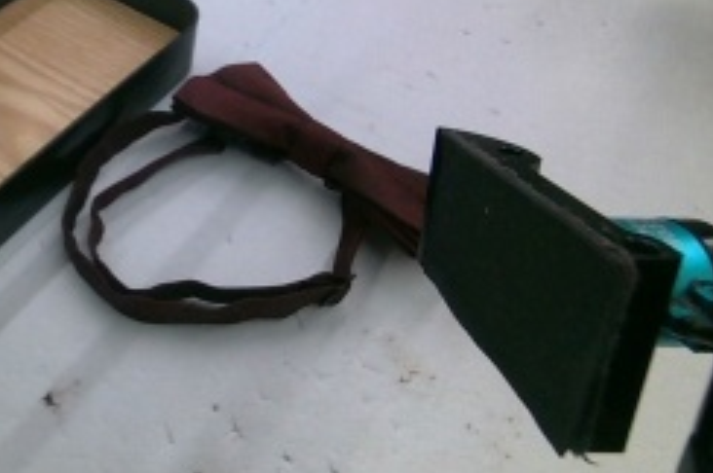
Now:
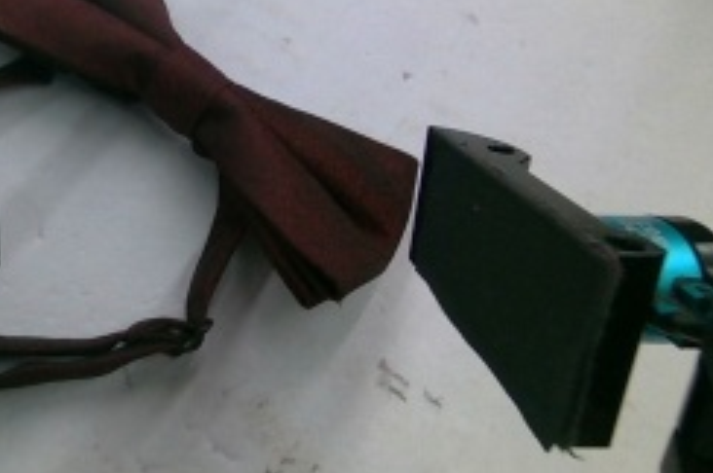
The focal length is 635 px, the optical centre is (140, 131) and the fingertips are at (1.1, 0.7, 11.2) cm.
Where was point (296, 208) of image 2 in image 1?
[402, 202]
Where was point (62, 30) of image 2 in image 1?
[239, 112]
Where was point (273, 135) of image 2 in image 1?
[380, 166]
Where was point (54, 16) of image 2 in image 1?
[232, 104]
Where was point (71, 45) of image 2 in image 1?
[246, 120]
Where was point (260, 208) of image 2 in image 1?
[379, 203]
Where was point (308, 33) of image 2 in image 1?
[385, 122]
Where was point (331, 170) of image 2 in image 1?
[418, 192]
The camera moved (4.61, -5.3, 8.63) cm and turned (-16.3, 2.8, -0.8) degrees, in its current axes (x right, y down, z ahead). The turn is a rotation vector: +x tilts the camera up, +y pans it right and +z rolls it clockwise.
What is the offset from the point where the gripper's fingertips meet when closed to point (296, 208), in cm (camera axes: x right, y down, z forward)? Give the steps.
Match in image 1: (402, 202)
Lens distortion: small
Without the rotation = (402, 202) rotated by (16.3, -2.8, 0.8) degrees = (368, 24)
Disparity in y = 24 - 208 = -184 px
Pixels from centre = 24 - 131 = -107 px
Depth = (focal length × move down - pixels from centre × move ahead) / disparity = (635 × (-5.3) - (-107) × 8.63) / (-184) = (-3365.5 - (-923.41)) / (-184) = -2442.09 / (-184) = 13.3 cm
Right of the camera = (x - centre x) × depth / focal length = (296 - 140) × 13.3 / 635 = 3.3 cm
Down from the camera = (y - centre y) × depth / focal length = (208 - 131) × 13.3 / 635 = 1.6 cm
From the fingertips = (right, down, depth) - fingertips = (3.3, 1.6, 13.3) - (1.1, 0.7, 11.2) = (2.2, 0.9, 2.1) cm
Between the fingers? no
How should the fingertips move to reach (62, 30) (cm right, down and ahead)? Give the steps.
Match in image 1: (239, 112)
Lens distortion: small
Without the rotation = (239, 112) rotated by (16.3, -2.8, 0.8) degrees = (213, -73)
Disparity in x = 213 - 62 = 151 px
Pixels from centre = 213 - 140 = 73 px
Depth = (focal length × move right - pixels from centre × move ahead) / disparity = (635 × 4.61 - 73 × 8.63) / 151 = (2927.35 - 629.99) / 151 = 2297.36 / 151 = 15.2 cm
Right of the camera = (x - centre x) × depth / focal length = (62 - 140) × 15.2 / 635 = -1.9 cm
Down from the camera = (y - centre y) × depth / focal length = (30 - 131) × 15.2 / 635 = -2.4 cm
From the fingertips = (right, down, depth) - fingertips = (-1.9, -2.4, 15.2) - (1.1, 0.7, 11.2) = (-3.0, -3.1, 4.0) cm
Between the fingers? no
